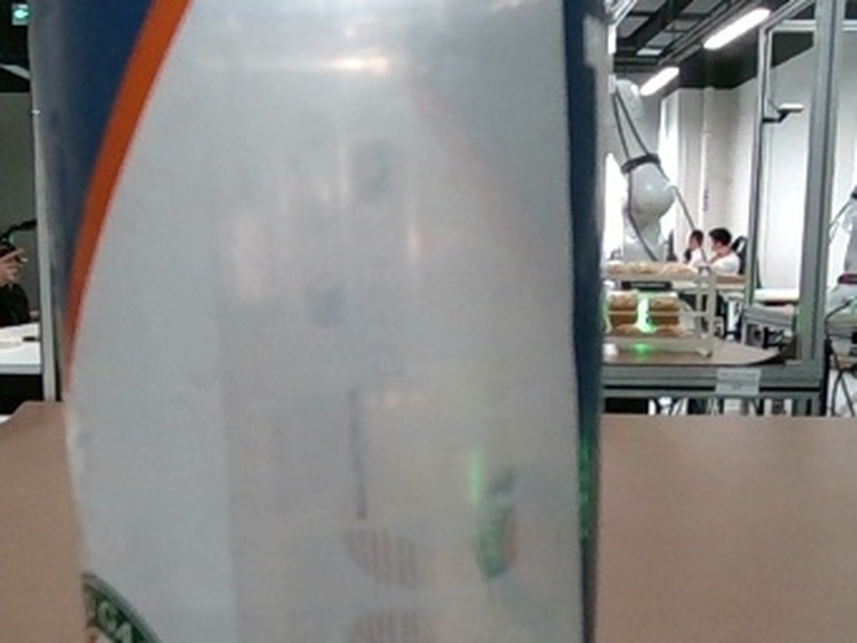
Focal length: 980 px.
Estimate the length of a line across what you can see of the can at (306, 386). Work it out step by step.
Physical size: about 5.8 cm
Edges: (64, 386), (599, 386)
Apparent size = 599 - 64 = 535 px
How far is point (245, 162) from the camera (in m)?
0.092
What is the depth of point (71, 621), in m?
0.521
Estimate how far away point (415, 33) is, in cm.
9.1
